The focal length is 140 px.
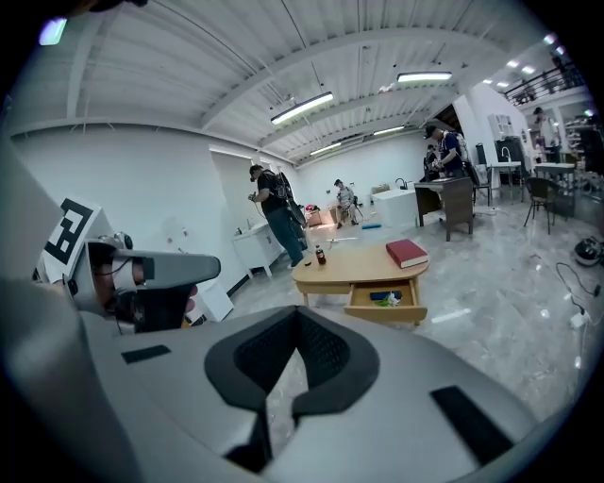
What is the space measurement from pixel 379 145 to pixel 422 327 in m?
5.996

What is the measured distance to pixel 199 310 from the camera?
145.4 centimetres

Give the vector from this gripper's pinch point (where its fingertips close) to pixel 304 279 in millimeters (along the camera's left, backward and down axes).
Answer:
(-37, -898, 244)

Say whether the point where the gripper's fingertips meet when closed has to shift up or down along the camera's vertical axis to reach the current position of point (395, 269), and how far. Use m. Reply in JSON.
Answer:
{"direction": "down", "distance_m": 0.128}

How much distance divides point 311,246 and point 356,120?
4.205 meters

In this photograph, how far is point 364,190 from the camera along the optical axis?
5153 mm

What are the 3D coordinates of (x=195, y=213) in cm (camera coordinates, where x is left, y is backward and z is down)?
(149.9, -177.8, -35.6)

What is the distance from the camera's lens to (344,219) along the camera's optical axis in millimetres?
4230

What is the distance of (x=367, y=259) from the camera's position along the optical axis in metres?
0.956

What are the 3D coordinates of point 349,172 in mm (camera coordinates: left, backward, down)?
(-1919, -5110, -2576)

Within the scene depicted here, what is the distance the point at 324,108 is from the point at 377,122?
243.4 centimetres

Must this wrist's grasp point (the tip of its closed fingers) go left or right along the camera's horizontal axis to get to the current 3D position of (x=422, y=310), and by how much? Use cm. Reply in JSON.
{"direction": "right", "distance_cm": 58.0}

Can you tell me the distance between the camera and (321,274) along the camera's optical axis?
3.247 feet

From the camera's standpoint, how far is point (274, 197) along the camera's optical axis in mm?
2033

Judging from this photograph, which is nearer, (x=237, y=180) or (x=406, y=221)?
(x=406, y=221)

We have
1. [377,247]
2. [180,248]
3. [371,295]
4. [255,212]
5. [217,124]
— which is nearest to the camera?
[371,295]

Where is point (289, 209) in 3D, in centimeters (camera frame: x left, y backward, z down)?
(16.6, -213.3, -43.2)

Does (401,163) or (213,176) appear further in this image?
(401,163)

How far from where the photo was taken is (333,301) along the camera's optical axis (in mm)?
1320

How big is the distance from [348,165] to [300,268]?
17.319ft

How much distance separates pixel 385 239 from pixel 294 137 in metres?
3.941

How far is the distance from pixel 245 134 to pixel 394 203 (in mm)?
3622

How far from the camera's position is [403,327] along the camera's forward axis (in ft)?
2.517

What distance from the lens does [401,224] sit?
249.8cm

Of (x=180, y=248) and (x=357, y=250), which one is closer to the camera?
(x=357, y=250)

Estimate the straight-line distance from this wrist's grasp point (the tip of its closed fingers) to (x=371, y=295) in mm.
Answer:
823

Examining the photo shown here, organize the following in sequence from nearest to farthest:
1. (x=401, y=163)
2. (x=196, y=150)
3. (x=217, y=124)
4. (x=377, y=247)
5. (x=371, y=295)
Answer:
1. (x=371, y=295)
2. (x=377, y=247)
3. (x=196, y=150)
4. (x=217, y=124)
5. (x=401, y=163)
